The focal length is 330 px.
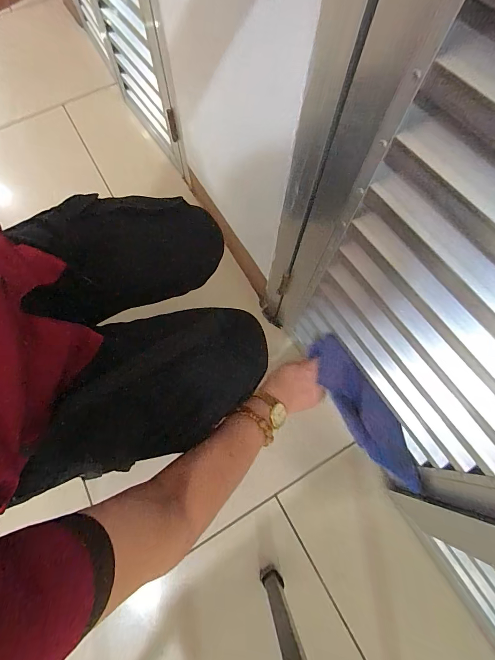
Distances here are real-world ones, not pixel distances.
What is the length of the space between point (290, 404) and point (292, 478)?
198 millimetres

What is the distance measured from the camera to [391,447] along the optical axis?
500 millimetres

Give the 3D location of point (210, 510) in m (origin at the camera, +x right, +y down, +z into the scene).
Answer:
(-0.042, 0.186, 0.372)

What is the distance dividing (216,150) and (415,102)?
1.391 ft

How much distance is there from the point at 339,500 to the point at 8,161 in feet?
3.686

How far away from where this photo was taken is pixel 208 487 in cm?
38.2

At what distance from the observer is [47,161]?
2.602 feet

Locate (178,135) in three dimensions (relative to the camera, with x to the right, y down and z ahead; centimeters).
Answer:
(-15.3, -42.9, 67.6)

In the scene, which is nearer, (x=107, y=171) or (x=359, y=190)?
(x=359, y=190)

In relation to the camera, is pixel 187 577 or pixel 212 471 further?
pixel 187 577

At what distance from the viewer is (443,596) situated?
0.646 m

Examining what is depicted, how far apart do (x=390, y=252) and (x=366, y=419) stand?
0.908 ft

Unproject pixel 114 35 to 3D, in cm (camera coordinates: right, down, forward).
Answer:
(-31.0, -68.5, 67.6)

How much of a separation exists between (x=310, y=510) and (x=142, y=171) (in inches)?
34.24

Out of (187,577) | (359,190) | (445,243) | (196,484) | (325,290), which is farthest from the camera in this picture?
(187,577)

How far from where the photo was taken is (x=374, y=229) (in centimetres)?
32.1

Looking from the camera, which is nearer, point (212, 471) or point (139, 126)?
point (212, 471)

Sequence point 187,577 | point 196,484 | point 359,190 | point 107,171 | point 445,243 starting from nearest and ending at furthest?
point 445,243 → point 359,190 → point 196,484 → point 187,577 → point 107,171

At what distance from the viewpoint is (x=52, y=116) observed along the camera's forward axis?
82.8 cm

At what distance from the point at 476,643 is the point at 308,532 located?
0.904ft

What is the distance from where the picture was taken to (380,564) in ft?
2.141

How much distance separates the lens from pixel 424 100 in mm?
211

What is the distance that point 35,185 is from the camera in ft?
2.600
